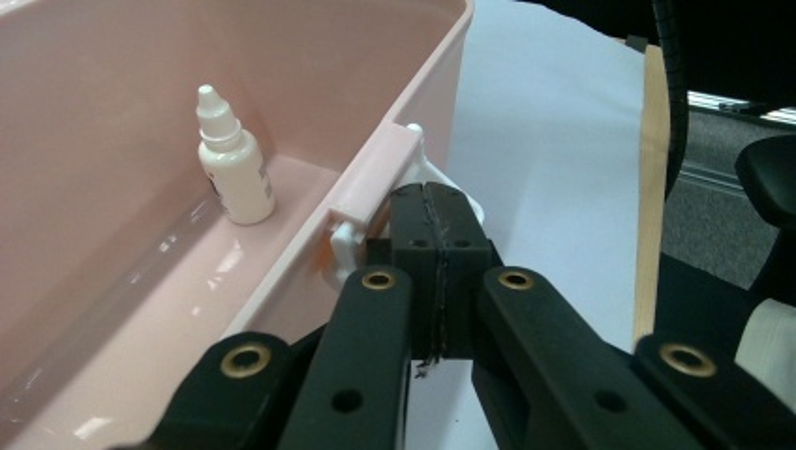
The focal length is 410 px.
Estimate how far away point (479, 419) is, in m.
0.180
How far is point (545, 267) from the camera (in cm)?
23.0
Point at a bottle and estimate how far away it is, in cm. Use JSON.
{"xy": [229, 156], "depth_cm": 21.0}
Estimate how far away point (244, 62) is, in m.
0.235
